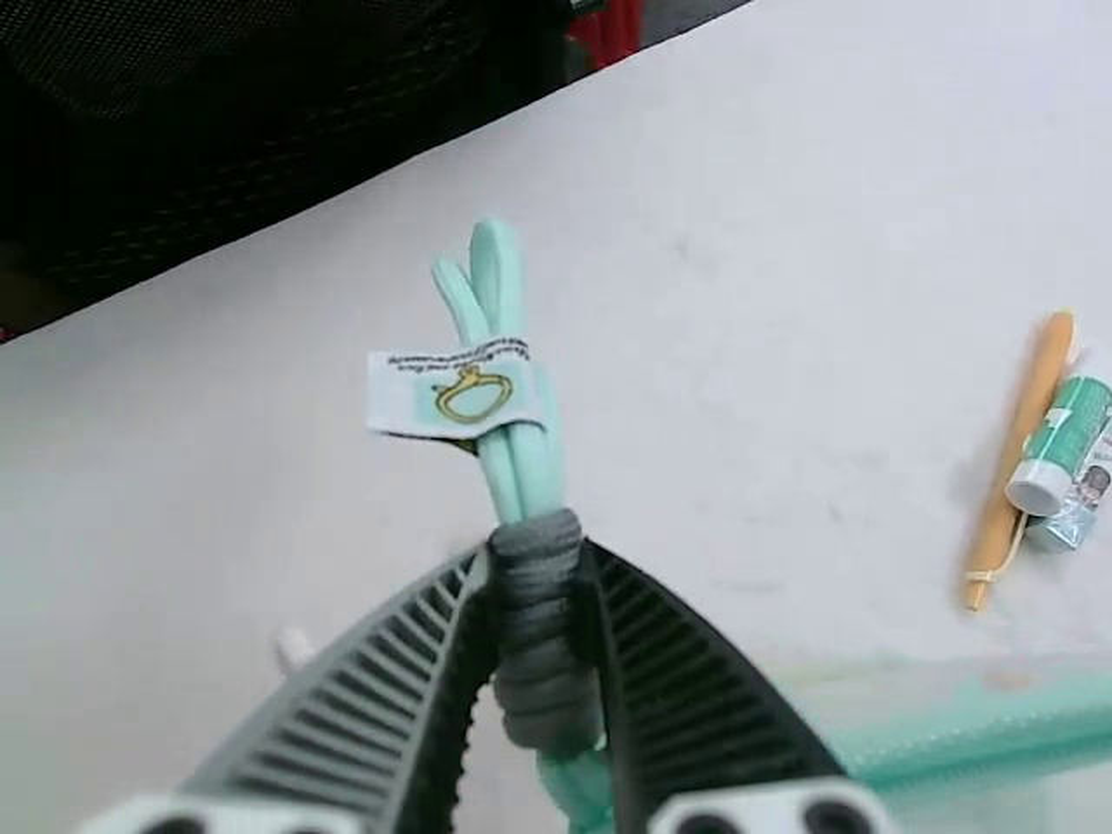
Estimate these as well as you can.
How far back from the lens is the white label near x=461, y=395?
around 13.8 centimetres

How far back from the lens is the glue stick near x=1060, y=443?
around 30.6 centimetres

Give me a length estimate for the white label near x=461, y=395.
around 2.9 centimetres

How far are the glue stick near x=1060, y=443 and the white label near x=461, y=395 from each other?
around 27.2 centimetres

